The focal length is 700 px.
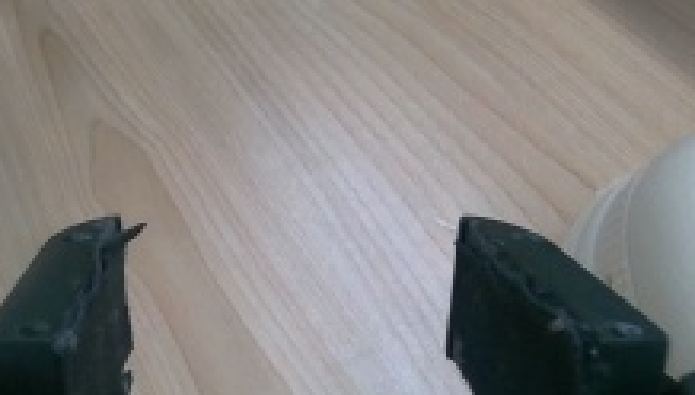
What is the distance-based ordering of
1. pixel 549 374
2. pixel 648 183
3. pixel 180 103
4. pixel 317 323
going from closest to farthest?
pixel 549 374 < pixel 648 183 < pixel 317 323 < pixel 180 103

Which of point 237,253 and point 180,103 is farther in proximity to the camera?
point 180,103

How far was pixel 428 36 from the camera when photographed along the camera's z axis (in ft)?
0.886

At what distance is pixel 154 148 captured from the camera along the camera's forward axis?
0.242 m

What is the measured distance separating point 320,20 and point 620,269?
0.155 m

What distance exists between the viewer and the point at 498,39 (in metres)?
0.269

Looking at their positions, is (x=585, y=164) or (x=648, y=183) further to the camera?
(x=585, y=164)

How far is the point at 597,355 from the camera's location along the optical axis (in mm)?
72

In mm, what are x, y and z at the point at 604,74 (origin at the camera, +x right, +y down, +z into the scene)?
(87, -42, 259)

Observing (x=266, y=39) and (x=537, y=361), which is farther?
(x=266, y=39)

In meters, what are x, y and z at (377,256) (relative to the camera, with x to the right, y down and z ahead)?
(0.009, 0.018, 0.219)

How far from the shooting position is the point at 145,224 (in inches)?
8.85

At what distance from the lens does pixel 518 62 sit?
26.3 cm

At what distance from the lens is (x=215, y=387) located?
0.195 meters

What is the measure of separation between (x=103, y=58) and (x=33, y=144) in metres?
0.047

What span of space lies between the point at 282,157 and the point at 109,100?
73mm

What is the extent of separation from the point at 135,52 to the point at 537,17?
153 mm

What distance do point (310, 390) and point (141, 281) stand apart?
0.210ft

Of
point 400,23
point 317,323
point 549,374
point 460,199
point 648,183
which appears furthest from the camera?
point 400,23

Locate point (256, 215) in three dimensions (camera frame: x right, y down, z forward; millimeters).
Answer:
(-30, 6, 227)

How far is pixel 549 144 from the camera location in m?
0.242

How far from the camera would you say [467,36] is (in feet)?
0.885

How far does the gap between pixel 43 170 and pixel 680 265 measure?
19.7cm
